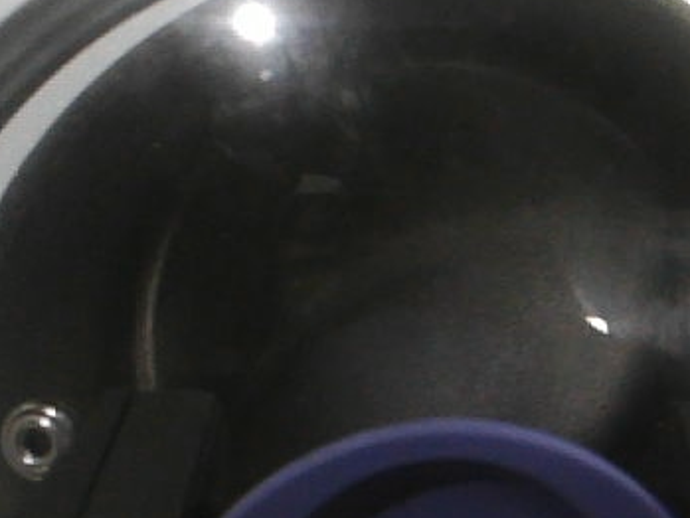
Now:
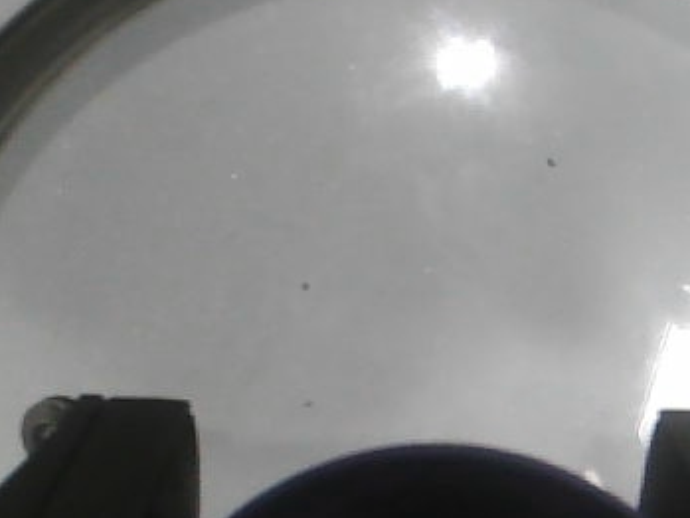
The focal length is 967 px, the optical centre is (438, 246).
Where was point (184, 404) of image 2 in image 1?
on the gripper
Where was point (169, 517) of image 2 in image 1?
on the gripper
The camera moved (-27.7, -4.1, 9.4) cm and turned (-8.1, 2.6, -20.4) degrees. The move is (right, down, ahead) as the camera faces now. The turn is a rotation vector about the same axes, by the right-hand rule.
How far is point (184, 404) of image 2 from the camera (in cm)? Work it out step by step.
In image 1: it moves with the camera, so can't triangulate
Estimated depth ≈ 10.4 cm
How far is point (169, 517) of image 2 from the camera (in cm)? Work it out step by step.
In image 1: it moves with the camera, so can't triangulate
Estimated depth ≈ 9.6 cm
